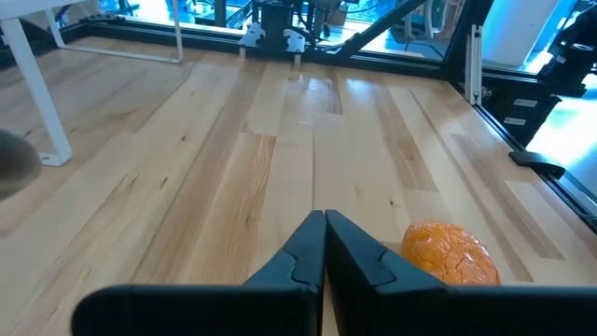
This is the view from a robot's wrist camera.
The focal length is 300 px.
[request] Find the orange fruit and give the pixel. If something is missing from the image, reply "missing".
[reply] (x=450, y=254)
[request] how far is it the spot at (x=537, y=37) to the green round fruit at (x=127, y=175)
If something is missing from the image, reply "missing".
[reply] missing
